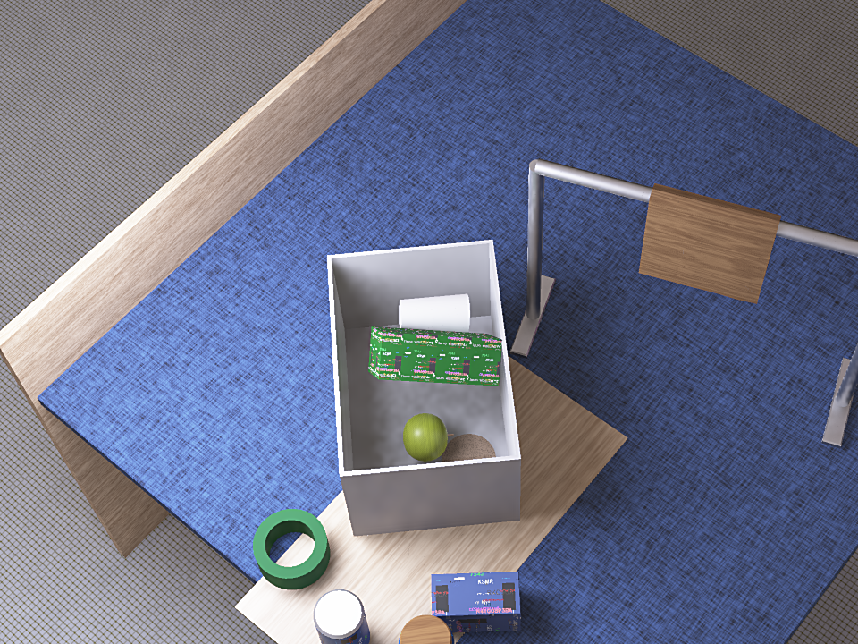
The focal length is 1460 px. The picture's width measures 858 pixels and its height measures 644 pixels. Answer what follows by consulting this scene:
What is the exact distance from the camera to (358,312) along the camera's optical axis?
7.956 ft

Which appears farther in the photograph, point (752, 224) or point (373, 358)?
point (373, 358)

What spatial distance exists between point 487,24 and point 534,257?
0.703 metres

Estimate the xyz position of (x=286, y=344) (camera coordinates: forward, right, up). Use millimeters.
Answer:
(2463, -240, -38)

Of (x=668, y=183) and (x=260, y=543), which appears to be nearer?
(x=260, y=543)

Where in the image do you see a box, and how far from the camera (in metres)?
(434, 356), 2.172 metres

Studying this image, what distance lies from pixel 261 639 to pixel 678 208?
135.8cm

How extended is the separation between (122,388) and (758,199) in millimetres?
1143

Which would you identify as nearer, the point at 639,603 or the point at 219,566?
the point at 639,603

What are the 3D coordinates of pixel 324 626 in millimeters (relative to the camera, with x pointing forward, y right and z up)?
(2089, -149, -434)

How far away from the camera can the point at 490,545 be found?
88.92 inches

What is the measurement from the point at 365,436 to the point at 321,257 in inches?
14.32

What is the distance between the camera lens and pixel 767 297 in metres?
2.466

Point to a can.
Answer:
[340,618]

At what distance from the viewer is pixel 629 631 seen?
2.180 meters

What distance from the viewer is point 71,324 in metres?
2.396

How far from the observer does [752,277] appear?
2.124m

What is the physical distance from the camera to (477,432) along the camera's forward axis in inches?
92.75

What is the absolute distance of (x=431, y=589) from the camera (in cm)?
222.6
